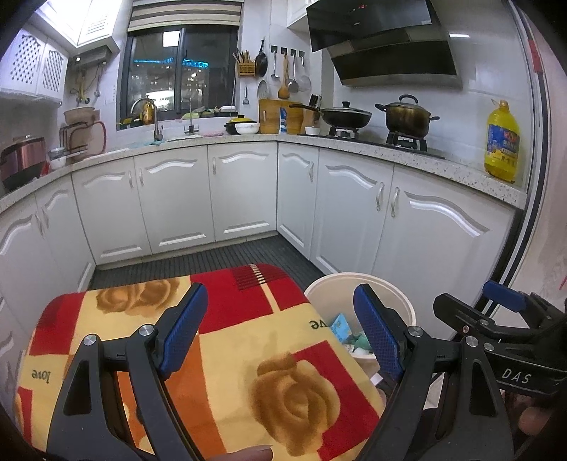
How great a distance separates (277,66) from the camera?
4.477 ft

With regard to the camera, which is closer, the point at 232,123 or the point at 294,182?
the point at 294,182

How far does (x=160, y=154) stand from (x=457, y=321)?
1.357m

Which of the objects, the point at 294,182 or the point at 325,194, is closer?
the point at 325,194

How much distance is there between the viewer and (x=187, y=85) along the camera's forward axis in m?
1.462

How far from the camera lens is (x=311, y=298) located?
1.617 ft

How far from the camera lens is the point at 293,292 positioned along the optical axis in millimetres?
381

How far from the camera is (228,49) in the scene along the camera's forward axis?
1444 mm

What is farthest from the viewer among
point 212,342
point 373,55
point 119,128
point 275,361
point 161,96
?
point 161,96

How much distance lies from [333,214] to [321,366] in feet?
2.743

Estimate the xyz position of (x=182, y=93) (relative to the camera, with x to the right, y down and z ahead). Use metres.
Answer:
(-0.853, -1.202, 1.473)

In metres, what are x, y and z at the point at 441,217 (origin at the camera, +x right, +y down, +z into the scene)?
(0.479, -0.044, 0.520)

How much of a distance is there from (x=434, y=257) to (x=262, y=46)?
1.915 meters

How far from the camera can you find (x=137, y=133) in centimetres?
132.8

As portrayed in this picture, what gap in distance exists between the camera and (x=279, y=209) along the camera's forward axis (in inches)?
60.90

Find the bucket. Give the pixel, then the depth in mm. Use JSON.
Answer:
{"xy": [319, 294], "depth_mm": 519}

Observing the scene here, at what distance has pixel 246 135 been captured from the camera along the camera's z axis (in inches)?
49.15

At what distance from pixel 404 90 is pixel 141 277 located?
1.980 m

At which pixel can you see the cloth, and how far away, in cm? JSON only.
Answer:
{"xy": [227, 355], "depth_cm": 25.8}
